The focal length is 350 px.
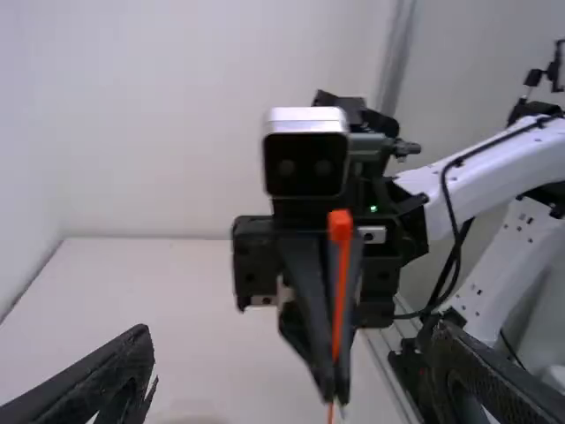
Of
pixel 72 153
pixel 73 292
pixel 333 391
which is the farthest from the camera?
pixel 72 153

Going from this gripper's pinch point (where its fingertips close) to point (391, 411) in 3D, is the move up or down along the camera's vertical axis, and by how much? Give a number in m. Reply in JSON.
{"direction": "down", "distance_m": 0.281}

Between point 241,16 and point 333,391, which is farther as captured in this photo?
point 241,16

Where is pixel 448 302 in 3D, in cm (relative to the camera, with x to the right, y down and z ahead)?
(21.6, 11.9, 46.9)

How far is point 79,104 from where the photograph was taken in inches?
29.39

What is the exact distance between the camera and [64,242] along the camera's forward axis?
33.56 inches

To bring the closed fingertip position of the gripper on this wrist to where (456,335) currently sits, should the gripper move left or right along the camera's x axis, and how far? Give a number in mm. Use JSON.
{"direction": "right", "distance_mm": 39}

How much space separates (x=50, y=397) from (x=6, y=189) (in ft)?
2.498

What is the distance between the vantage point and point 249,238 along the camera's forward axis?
0.189 metres

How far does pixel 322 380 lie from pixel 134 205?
854 mm

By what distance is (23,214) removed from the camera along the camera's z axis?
697mm

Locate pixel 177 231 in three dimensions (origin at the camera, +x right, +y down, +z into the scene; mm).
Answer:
(-305, 45, 935)

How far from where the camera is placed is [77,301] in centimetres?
67.8

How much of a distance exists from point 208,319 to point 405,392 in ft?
1.250

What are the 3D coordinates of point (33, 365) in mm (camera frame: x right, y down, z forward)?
(-410, 239, 544)

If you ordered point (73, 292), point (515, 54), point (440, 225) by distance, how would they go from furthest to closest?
1. point (73, 292)
2. point (515, 54)
3. point (440, 225)

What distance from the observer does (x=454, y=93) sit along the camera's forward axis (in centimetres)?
78.4

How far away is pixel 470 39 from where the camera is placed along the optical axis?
72.4 cm

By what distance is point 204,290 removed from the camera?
761 millimetres

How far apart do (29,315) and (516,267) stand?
0.797 meters

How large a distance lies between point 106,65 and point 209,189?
1.163 feet

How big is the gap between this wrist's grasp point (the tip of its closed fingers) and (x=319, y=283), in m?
0.070

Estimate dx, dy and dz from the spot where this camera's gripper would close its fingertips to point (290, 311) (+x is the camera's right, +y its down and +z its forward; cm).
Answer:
(-0.1, 2.0, 10.1)

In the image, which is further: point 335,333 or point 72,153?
point 72,153

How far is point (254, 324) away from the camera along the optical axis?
68.8cm

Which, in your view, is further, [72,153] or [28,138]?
[72,153]

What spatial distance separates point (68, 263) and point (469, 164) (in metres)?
0.831
